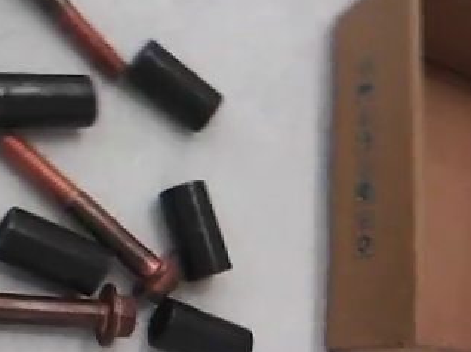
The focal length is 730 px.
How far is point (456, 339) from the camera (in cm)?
31.0
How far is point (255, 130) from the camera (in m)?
0.271
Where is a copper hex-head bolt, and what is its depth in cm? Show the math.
Position in the image: (159, 274)
Edges: (14, 135), (172, 288)
Span in pixels = sqrt((172 - 14)^2 + (288 - 135)^2) = 220 px
Physical span ≈ 6.7 cm
Depth = focal length * physical span / span in pixels = 730 * 6.7 / 220 = 22.2 cm
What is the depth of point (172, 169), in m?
0.250
